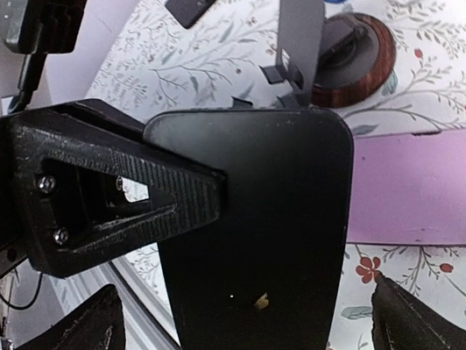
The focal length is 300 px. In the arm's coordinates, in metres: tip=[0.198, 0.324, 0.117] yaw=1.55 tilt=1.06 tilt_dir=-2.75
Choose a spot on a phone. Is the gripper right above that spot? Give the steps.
Phone: at (446, 188)
Spot straight below the gripper: (264, 301)
Offset right in the picture ≈ 0.075 m
Offset up in the picture ≈ 0.049 m
Picture right, in the arm's axes = (cos(yaw), sin(yaw)) = (cos(1.55), sin(1.55)) = (0.021, 1.000)
Picture up, in the arm's axes = (-sin(yaw), cos(yaw)) = (-1.000, 0.021)
Move = offset right · picture right + offset up · picture up = 0.075 · (0.021, 1.000) + 0.049 · (-1.000, 0.021) = (-0.047, 0.076) m
Goal = tip + move = (0.198, 0.324) + (-0.047, 0.076) = (0.151, 0.400) m
Distance to move = √((-0.047)² + 0.076²) = 0.089 m
Lined up (within 0.02 m)? 0.089 ≥ 0.02, so no
